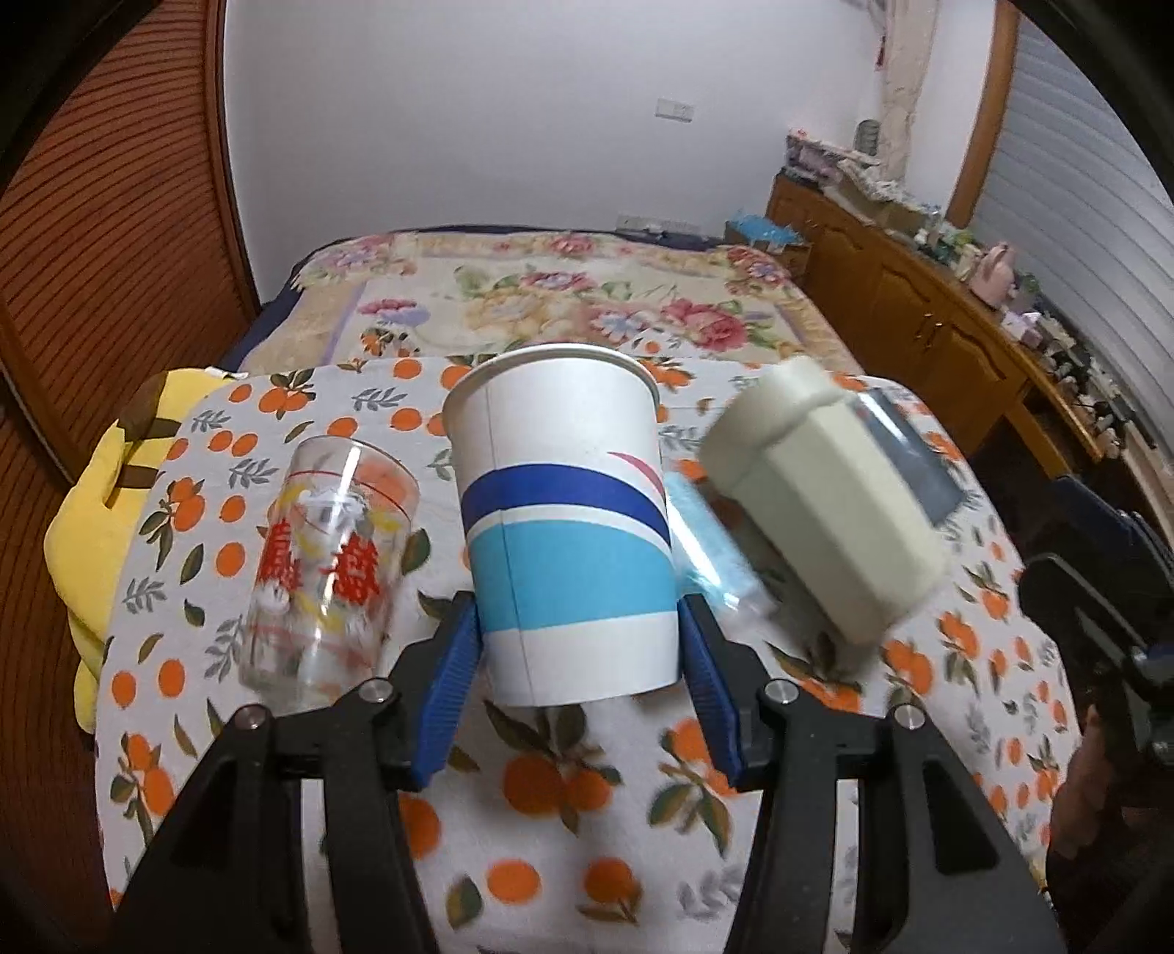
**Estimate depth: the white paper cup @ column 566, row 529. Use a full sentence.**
The camera sees the white paper cup @ column 566, row 529 at a depth of 9.9 cm.

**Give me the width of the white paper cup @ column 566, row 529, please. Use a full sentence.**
Measured across, the white paper cup @ column 566, row 529 comes to 5.3 cm.

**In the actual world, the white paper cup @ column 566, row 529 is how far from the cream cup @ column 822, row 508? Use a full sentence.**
The distance separating the white paper cup @ column 566, row 529 and the cream cup @ column 822, row 508 is roughly 13.8 cm.

